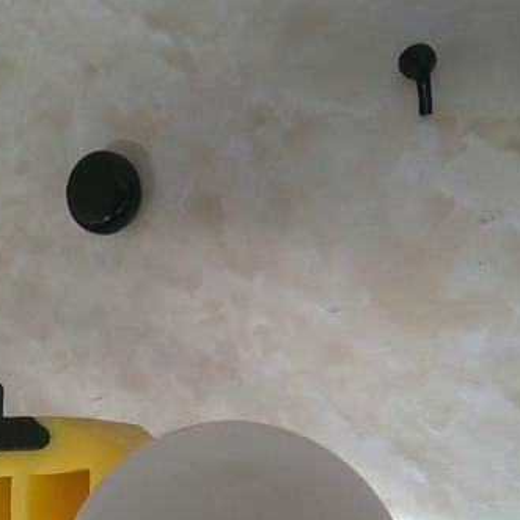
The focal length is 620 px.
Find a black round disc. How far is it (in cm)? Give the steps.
Location: (102, 186)
Opposite edges: (103, 151), (103, 233)
Apparent size = 233 − 151 = 82 px
Real size ≈ 4.7 cm
Depth = focal length × real size / apparent size = 620 × 4.7 / 82 = 35.5 cm
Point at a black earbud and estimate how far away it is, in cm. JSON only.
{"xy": [417, 63], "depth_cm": 28.3}
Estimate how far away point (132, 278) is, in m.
0.38
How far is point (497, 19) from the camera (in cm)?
27.5
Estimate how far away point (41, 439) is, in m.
0.11
